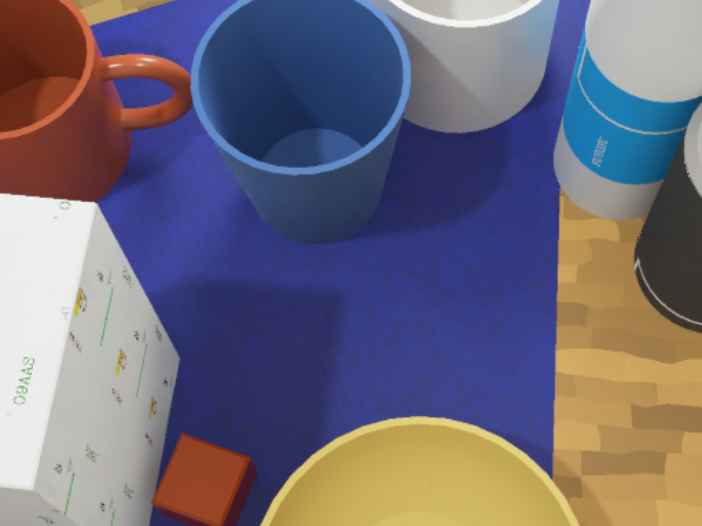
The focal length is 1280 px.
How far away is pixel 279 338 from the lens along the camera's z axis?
1.886 ft

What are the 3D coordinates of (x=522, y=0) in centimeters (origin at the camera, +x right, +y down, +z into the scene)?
(8.5, -13.0, 62.7)

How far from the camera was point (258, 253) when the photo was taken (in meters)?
0.59

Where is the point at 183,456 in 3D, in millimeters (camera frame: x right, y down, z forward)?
(-67, 78, 526)

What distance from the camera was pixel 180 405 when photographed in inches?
22.26

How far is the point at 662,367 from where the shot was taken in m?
0.56

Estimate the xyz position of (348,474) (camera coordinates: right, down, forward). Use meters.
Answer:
(-0.001, 0.086, 0.527)

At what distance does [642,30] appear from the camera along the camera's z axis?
452 millimetres

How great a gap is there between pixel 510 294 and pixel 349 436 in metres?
0.11

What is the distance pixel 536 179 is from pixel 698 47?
0.512 feet

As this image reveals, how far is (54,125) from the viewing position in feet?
1.74

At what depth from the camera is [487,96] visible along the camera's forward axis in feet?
1.90

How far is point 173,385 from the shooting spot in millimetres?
566

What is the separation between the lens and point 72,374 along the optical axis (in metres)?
0.41
